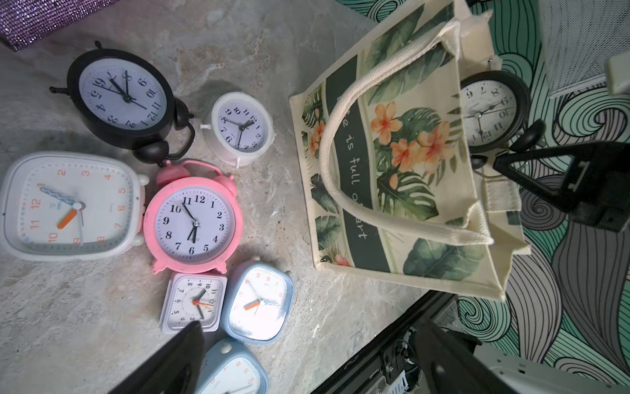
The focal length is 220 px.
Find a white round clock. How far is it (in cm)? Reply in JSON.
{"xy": [239, 133], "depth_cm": 31.0}
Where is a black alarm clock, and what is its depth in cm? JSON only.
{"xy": [119, 91], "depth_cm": 23.5}
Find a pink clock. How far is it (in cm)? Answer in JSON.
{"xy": [193, 218], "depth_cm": 26.8}
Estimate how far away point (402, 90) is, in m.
0.230
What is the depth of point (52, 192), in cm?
19.8
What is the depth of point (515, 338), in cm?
63.1
